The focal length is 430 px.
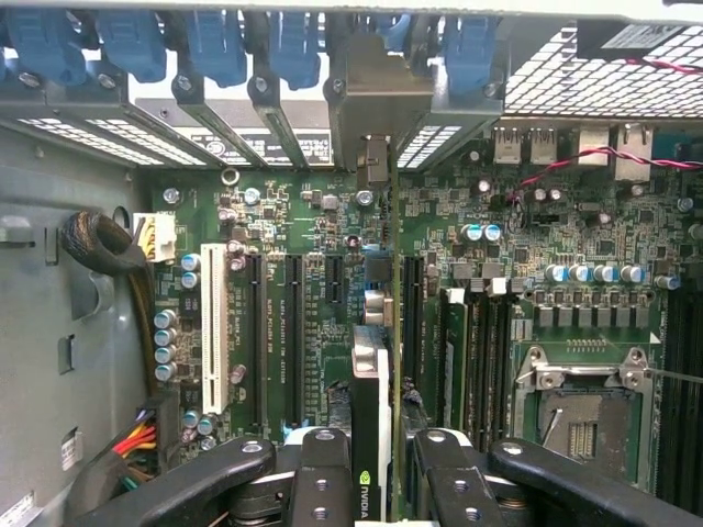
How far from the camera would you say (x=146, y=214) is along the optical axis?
0.662 feet

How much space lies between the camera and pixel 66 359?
0.554ft

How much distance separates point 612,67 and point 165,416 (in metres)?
0.234

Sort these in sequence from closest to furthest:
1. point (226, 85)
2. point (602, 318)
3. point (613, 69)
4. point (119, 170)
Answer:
point (226, 85) < point (613, 69) < point (119, 170) < point (602, 318)

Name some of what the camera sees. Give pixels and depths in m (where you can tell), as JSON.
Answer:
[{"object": "CPU socket", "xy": [583, 405], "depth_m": 0.233}, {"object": "motherboard", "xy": [275, 219], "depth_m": 0.225}, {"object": "blue latches", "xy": [286, 43], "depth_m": 0.100}, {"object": "gpu", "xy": [371, 373]}]

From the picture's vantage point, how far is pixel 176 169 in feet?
0.728

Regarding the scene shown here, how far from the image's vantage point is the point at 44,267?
0.155 meters

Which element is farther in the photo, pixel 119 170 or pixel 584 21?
pixel 119 170

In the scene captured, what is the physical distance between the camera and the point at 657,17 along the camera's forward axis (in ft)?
0.250

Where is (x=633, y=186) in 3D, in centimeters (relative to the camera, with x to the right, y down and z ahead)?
(14.3, -4.2, 21.6)

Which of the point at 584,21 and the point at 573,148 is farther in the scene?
the point at 573,148

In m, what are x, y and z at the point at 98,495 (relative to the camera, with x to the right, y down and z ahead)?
(-0.099, 0.090, 0.168)

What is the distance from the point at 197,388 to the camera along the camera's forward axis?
0.227 metres

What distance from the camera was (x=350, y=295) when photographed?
0.229 meters

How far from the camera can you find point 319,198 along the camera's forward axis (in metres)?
0.224

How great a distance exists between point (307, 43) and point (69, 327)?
0.476ft

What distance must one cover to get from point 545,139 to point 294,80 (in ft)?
0.487

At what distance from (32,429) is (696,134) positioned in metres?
0.315
